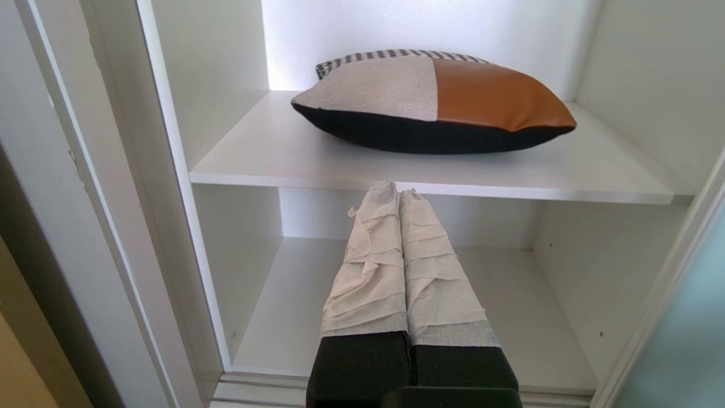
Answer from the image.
1. Is pixel (263, 144) or is pixel (7, 68) the farther one from the camera?
Pixel (263, 144).
2. How much further from the lens than pixel (675, 125) is pixel (236, 373), in centimeters?
Approximately 17.8 cm.
3. Range to pixel (12, 8), in centimeters?
Approximately 35.3 cm.
4. Measured from the camera, is pixel (238, 252) farther than pixel (495, 92)?
Yes.
